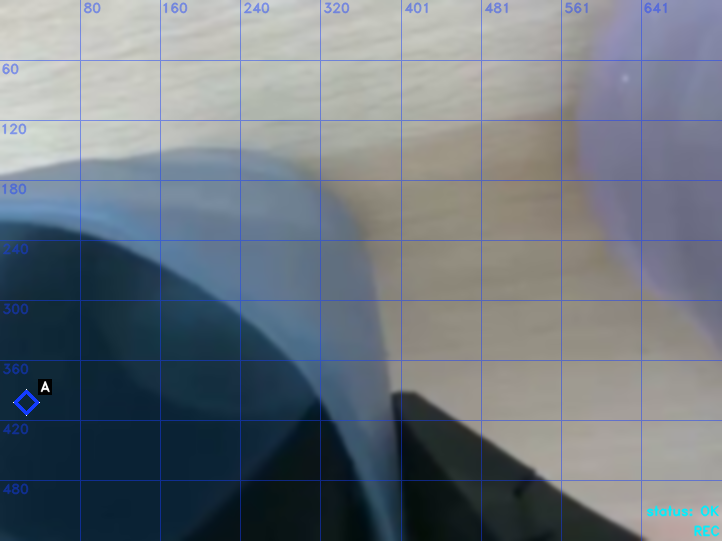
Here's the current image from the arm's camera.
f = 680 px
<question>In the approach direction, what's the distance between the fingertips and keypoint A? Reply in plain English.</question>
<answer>3 cm or so.</answer>
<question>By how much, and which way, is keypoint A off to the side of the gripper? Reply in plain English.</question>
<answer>It comes to 7 cm to the left.</answer>
